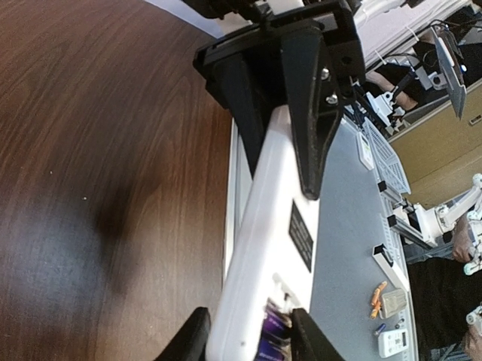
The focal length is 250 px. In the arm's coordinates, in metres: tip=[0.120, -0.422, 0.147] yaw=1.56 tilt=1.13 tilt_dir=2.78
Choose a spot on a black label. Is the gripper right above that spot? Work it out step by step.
Black label: pixel (298, 231)
Going straight down, the gripper lands at: (250, 319)
Offset right in the image ≈ 0.006 m
Offset up in the image ≈ 0.032 m
Image right, in the arm's axes = (cos(yaw), sin(yaw)) = (cos(1.56), sin(1.56)) = (0.011, 1.000)
Image up, in the arm's axes = (-sin(yaw), cos(yaw)) = (-1.000, 0.011)
Move = offset right × image right + offset up × image up = 0.006 × (0.011, 1.000) + 0.032 × (-1.000, 0.011) = (-0.032, 0.006) m
New position = tip + move = (0.120, -0.422) + (-0.032, 0.006) = (0.088, -0.416) m
Distance to move = √((-0.032)² + 0.006²) = 0.033 m
Lined up (within 0.02 m)? 0.033 ≥ 0.02, so no
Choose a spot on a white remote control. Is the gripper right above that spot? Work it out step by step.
White remote control: pixel (392, 341)
Going straight down, the gripper lands at: (250, 319)
Offset right in the image ≈ 0.424 m
Offset up in the image ≈ -0.042 m
Image right, in the arm's axes = (cos(yaw), sin(yaw)) = (cos(1.56), sin(1.56)) = (0.011, 1.000)
Image up, in the arm's axes = (-sin(yaw), cos(yaw)) = (-1.000, 0.011)
Move = offset right × image right + offset up × image up = 0.424 × (0.011, 1.000) + (-0.042) × (-1.000, 0.011) = (0.047, 0.424) m
New position = tip + move = (0.120, -0.422) + (0.047, 0.424) = (0.167, 0.002) m
Distance to move = √(0.047² + 0.424²) = 0.427 m
Lined up (within 0.02 m)? 0.427 ≥ 0.02, so no
